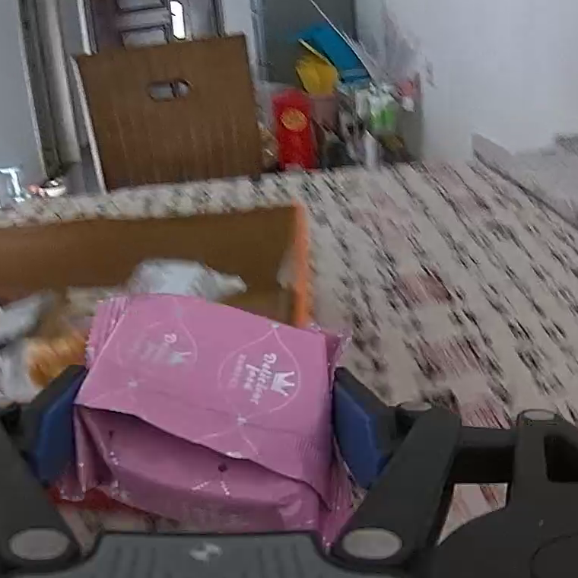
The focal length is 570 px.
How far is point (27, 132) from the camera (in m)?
3.39
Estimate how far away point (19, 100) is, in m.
3.26
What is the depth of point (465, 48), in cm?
147.8
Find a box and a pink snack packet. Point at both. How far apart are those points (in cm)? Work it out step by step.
Box: pixel (258, 246), depth ≈ 42.4 cm
Pink snack packet: pixel (204, 408), depth ≈ 11.7 cm
Gap in the image plane ≈ 5.1 cm
Depth gap = 42.4 - 11.7 = 30.7 cm
Total distance = sqrt(gap in the image plane^2 + depth gap^2) = sqrt(5.1^2 + 30.7^2) = 31.1 cm
